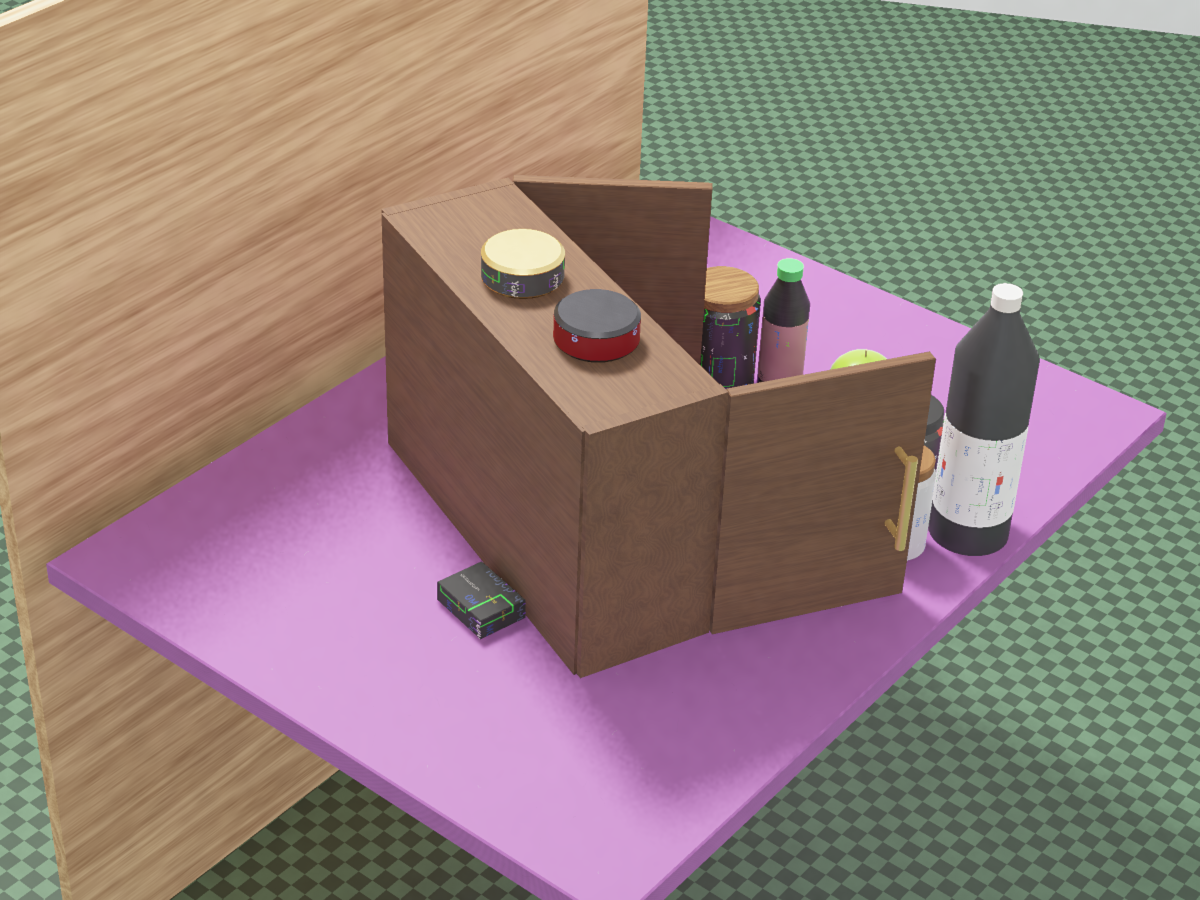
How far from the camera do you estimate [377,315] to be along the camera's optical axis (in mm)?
2749

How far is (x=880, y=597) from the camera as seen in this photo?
94.56 inches

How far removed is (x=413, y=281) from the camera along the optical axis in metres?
2.388

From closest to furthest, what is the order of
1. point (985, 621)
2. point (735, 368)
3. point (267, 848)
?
1. point (735, 368)
2. point (267, 848)
3. point (985, 621)

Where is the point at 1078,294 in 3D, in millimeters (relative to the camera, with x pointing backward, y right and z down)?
(-4120, 864, -281)

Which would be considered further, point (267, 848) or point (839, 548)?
point (267, 848)

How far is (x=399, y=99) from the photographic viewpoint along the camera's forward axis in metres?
2.616

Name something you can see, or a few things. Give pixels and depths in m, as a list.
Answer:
- bottle (784, 325): 2.635 m

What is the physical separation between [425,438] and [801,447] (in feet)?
1.509

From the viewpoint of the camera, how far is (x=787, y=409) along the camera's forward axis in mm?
2202

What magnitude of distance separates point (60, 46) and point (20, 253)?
0.691 feet

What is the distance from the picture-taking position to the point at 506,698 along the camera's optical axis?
89.13 inches

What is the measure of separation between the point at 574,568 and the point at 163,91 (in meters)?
0.641

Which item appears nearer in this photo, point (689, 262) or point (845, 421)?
point (845, 421)

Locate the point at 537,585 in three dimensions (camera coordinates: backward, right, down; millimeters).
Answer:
(-2314, -63, 137)

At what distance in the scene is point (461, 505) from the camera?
2.444 meters

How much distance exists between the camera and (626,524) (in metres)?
2.201

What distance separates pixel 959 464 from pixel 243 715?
997mm
